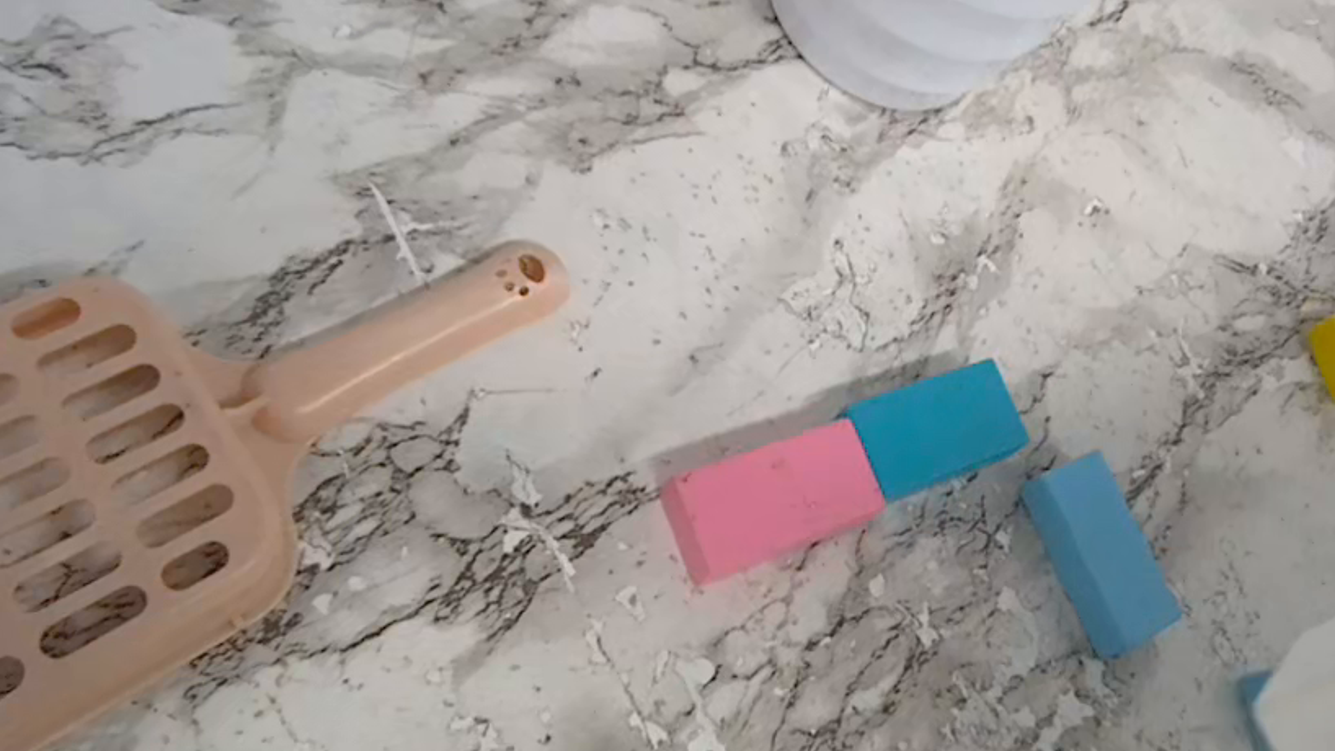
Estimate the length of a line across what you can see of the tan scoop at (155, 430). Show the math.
Physical span ≈ 8.7 cm
Edges: (67, 278), (262, 614)
Span in the image = √((262 - 67)² + (614 - 278)²) = 388 px
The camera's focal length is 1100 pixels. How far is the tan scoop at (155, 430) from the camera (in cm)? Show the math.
Distance = focal length · physical span / span in the image = 1100 · 8.7 / 388 = 24.7 cm
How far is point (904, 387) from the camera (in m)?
0.348
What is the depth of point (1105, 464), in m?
0.386
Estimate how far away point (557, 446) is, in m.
0.313
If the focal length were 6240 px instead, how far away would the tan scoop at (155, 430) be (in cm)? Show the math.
Distance = focal length · physical span / span in the image = 6240 · 8.7 / 388 = 139.9 cm
